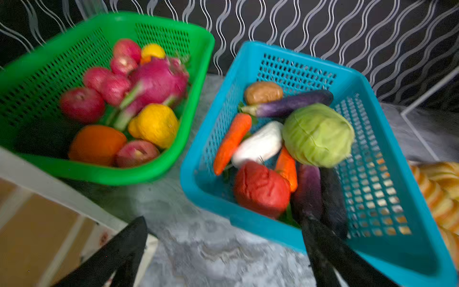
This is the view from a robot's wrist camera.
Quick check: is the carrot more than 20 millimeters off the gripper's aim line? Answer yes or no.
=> Yes
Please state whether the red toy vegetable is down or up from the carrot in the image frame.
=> down
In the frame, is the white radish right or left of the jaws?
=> right
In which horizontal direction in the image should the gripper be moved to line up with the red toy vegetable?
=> right
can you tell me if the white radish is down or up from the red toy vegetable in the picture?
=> up
